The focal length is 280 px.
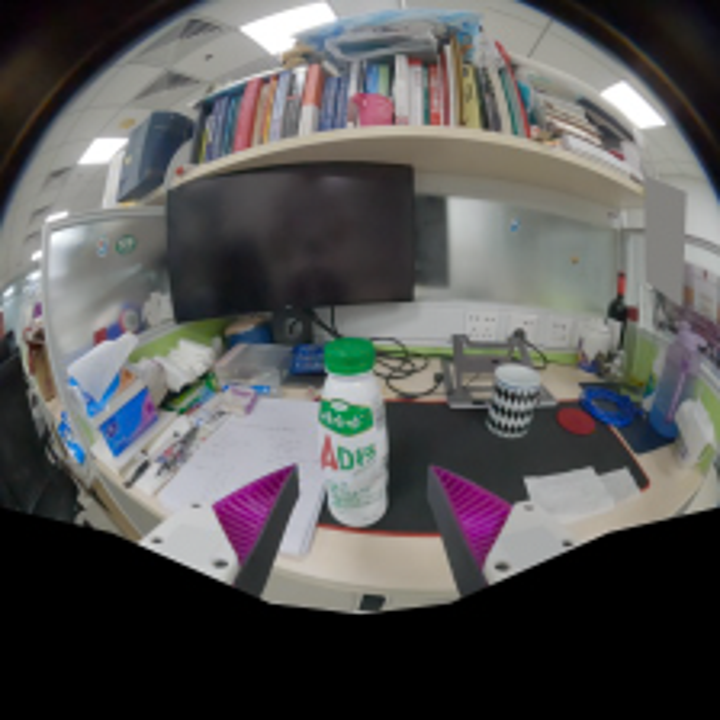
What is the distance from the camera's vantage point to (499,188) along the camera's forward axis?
524 mm

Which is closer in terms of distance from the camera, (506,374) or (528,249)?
(506,374)

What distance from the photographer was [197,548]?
0.199 feet

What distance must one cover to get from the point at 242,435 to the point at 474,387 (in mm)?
441

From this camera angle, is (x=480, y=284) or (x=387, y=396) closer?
(x=387, y=396)

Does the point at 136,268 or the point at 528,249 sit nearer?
the point at 136,268

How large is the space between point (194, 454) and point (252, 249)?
0.42 meters

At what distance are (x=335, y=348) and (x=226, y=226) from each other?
48.2 cm

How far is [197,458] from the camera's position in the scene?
348 millimetres

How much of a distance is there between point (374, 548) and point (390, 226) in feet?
1.87

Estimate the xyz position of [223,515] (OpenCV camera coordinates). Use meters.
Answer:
(-0.053, 0.060, 0.085)

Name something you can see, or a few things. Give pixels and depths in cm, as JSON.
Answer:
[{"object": "white bottle", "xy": [355, 441], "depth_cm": 21.0}, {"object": "black-and-white patterned cup", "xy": [519, 400], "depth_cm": 35.8}, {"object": "dark mat", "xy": [541, 448], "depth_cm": 34.8}, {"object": "black monitor", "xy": [294, 242], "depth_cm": 53.9}]

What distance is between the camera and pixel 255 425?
1.413ft

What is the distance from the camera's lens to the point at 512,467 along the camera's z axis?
0.32 meters

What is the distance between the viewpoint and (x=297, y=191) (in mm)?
496

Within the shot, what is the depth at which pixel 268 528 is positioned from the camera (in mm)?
88

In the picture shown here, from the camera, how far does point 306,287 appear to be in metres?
0.58

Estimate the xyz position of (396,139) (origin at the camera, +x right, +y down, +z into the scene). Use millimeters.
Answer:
(58, -364, 357)
